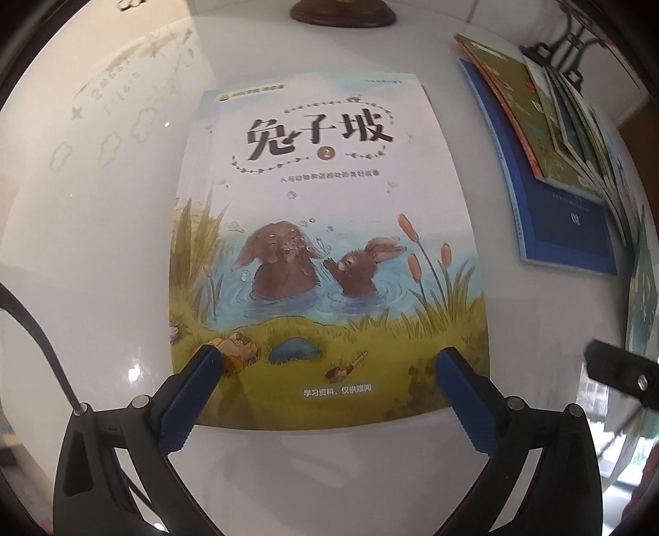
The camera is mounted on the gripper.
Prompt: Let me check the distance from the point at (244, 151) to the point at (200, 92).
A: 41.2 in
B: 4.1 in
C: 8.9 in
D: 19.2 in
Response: B

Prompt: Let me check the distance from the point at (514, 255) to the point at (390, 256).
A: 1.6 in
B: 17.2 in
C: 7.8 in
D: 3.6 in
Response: D

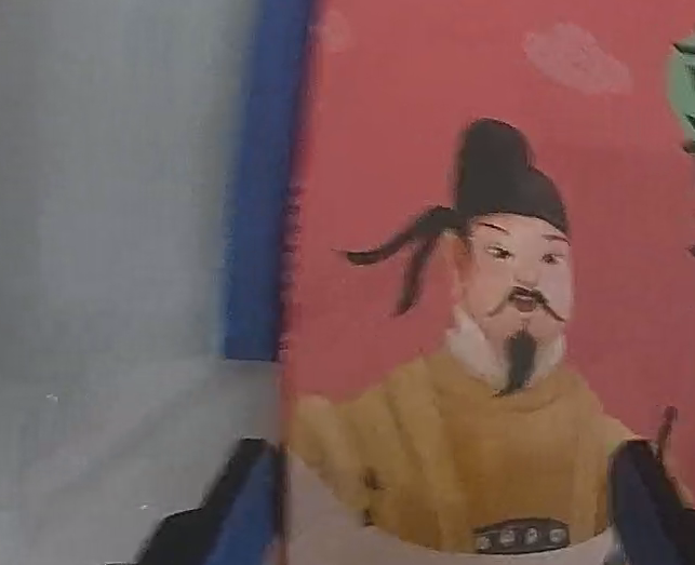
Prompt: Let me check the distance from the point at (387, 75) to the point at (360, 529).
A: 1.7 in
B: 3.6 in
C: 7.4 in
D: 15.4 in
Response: B

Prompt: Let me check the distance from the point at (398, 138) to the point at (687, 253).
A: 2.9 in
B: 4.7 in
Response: A

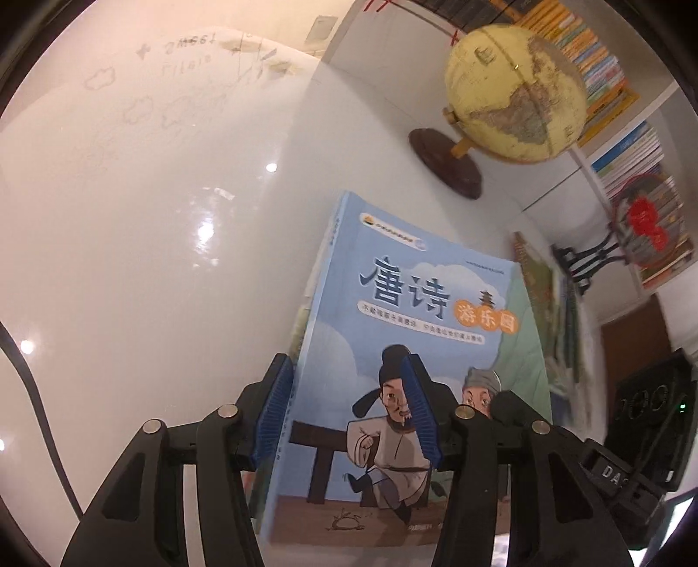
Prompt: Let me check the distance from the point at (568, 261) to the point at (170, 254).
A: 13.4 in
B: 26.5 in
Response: B

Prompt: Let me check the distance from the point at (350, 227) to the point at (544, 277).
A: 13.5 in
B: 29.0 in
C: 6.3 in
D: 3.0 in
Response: A

